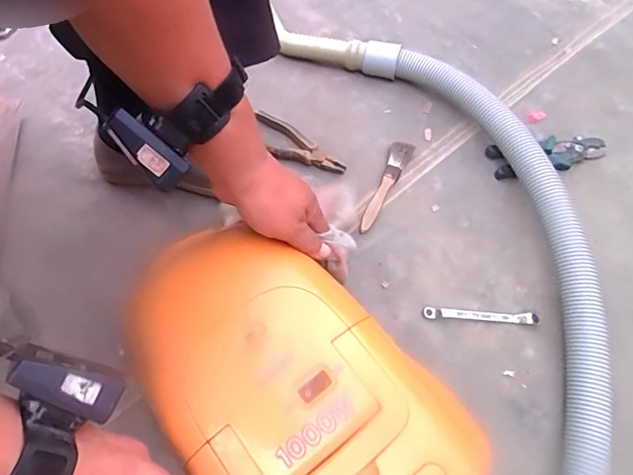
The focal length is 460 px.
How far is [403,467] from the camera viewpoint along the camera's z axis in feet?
1.118

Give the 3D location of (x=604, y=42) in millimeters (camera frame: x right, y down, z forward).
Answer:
(464, -315, 776)

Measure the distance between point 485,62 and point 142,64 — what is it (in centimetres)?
62.6

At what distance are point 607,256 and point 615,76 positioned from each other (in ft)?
0.990

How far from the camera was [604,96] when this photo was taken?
72.2 cm

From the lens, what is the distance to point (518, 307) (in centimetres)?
58.8

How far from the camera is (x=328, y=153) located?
0.667 meters

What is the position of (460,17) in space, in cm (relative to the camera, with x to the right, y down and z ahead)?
(24.3, -37.4, 80.4)

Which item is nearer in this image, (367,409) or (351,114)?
(367,409)

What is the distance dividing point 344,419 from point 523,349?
1.031 feet

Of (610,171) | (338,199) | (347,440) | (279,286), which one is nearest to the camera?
(347,440)

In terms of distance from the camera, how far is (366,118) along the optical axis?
0.705 m

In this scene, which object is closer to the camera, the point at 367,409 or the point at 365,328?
the point at 367,409

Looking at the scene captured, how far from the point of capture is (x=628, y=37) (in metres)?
0.788

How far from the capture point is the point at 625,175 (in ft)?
2.207

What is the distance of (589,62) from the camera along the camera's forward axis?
755mm

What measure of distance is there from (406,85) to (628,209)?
1.156ft

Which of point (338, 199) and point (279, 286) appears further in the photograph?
point (338, 199)

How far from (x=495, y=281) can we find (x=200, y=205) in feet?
1.328

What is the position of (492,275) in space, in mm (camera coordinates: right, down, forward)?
(224, 48, 605)

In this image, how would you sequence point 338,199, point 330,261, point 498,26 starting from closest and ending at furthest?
point 330,261, point 338,199, point 498,26

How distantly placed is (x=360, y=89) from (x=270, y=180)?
0.394 metres

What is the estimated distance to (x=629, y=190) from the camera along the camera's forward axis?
66.3 centimetres
